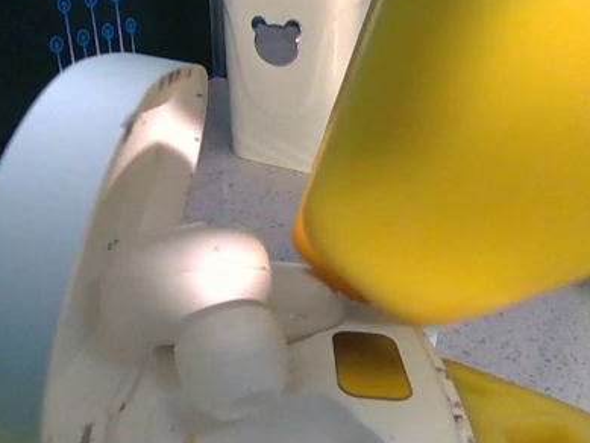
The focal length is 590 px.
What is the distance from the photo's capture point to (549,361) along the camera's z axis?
33.4 cm

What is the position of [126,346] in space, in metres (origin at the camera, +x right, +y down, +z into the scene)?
(-0.019, 0.014, 0.068)

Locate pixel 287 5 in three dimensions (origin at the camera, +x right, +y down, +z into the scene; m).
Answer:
(-0.006, -0.173, 0.462)

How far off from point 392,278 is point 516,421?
40 millimetres

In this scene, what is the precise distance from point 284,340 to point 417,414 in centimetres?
1.7

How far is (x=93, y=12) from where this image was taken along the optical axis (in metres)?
0.631

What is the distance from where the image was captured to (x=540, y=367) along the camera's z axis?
1.080 feet

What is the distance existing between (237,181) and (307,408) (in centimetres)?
46.0

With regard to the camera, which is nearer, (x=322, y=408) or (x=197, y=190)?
(x=322, y=408)

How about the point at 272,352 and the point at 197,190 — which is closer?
the point at 272,352

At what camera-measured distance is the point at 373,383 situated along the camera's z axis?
73 mm

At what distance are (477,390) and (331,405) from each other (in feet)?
0.079

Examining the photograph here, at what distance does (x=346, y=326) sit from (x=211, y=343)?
24 millimetres

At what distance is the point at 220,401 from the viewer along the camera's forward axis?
0.065 m

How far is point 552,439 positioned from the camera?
77 millimetres

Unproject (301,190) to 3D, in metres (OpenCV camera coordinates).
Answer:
(0.005, -0.027, 0.509)

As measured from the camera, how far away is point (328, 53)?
473mm

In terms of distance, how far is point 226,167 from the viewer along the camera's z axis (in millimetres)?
547

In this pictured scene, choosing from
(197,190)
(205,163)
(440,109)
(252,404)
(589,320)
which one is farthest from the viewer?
(205,163)

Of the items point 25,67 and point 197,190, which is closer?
point 197,190

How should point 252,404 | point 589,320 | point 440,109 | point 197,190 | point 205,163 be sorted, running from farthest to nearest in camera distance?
point 205,163
point 197,190
point 589,320
point 252,404
point 440,109

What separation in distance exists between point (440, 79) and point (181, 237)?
1.62 inches

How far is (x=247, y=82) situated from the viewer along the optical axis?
515 mm
